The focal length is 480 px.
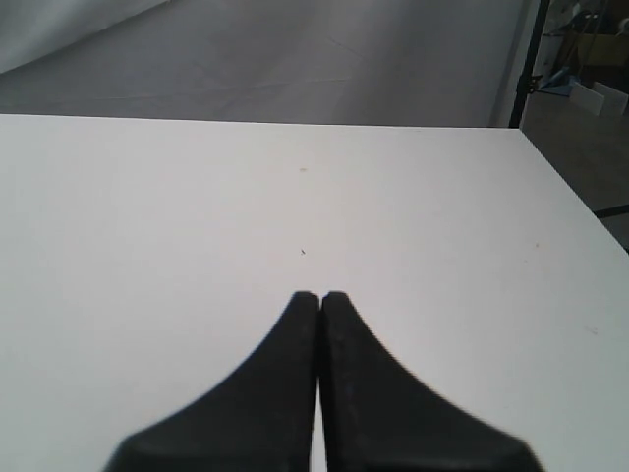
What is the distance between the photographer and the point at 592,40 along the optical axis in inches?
124.68

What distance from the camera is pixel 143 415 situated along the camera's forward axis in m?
0.30

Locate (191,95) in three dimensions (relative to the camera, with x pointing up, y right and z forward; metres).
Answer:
(0.285, -0.288, 1.146)

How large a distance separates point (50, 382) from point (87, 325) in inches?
1.91

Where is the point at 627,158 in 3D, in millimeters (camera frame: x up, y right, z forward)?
(268, 1450, 2258)

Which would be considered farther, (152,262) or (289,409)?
(152,262)

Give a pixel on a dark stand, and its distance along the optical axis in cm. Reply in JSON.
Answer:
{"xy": [524, 83], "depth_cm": 102.9}

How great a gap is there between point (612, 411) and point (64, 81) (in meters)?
1.17

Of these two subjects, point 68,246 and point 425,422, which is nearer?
point 425,422

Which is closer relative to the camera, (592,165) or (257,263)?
(257,263)

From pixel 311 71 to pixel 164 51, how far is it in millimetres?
331

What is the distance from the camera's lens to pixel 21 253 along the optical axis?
1.377ft

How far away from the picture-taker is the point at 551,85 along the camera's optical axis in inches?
123.91

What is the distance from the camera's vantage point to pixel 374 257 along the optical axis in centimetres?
43.2

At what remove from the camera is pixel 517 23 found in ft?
3.26

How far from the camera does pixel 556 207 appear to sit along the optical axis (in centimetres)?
51.2

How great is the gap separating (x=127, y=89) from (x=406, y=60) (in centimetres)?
64.1

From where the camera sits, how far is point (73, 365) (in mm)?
325
